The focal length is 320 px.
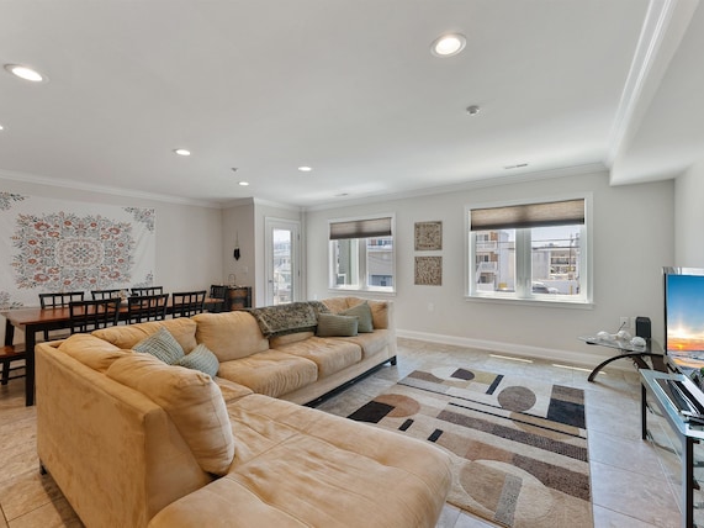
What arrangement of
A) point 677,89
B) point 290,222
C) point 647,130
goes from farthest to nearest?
point 290,222
point 647,130
point 677,89

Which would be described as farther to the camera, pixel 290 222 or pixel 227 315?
pixel 290 222

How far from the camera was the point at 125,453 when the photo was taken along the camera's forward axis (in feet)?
3.70

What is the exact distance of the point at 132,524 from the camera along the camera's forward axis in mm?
1104

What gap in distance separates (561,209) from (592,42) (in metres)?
2.86

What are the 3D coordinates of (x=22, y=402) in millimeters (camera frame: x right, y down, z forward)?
(-3047, 1284, 2964)

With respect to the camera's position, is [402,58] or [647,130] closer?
[402,58]

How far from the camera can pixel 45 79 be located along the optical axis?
2.01 m

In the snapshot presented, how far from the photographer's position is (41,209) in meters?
4.12

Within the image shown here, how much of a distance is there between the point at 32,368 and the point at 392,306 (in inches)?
144

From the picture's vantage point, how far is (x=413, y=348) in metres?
4.73

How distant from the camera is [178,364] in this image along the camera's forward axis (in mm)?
2160

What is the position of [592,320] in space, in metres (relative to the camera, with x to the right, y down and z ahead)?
(2.93, 0.69, 4.01)

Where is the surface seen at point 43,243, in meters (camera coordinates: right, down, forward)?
(-3.97, -0.26, 4.13)

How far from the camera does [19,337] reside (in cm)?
400

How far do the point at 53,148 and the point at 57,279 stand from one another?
6.43 ft

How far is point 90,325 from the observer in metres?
3.59

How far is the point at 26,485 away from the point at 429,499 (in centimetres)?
232

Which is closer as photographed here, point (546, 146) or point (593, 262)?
point (546, 146)

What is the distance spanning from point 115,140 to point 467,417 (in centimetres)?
396

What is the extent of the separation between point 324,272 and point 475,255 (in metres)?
2.82

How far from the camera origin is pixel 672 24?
1452 millimetres

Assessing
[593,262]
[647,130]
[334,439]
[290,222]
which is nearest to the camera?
[334,439]
